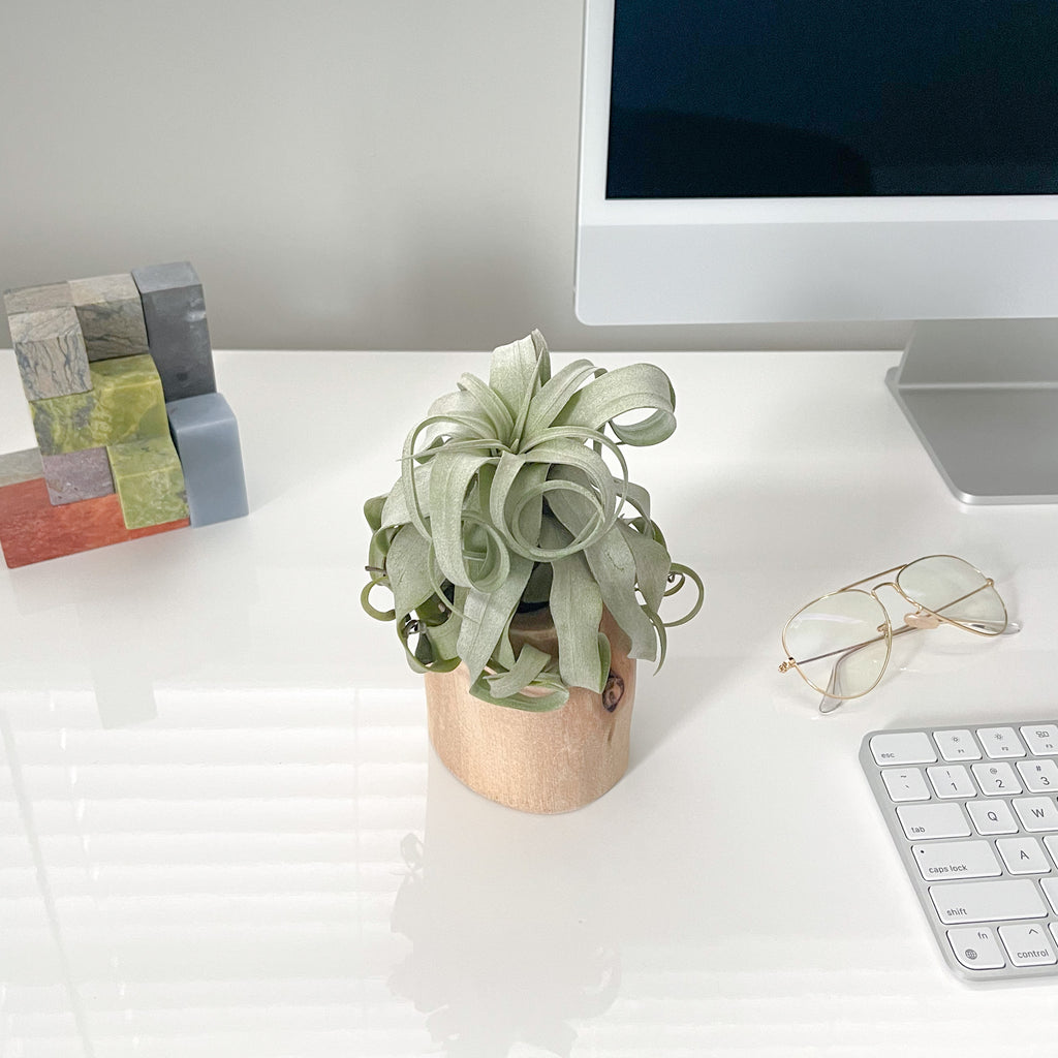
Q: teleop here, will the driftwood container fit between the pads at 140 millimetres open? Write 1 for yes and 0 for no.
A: 1
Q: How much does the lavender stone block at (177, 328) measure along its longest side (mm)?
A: Approximately 66 millimetres.
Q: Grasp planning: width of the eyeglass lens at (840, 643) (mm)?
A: Approximately 51 millimetres.
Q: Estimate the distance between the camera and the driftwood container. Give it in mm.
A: Approximately 701 millimetres.
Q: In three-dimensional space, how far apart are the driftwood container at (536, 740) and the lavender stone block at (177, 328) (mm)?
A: Approximately 284 millimetres.
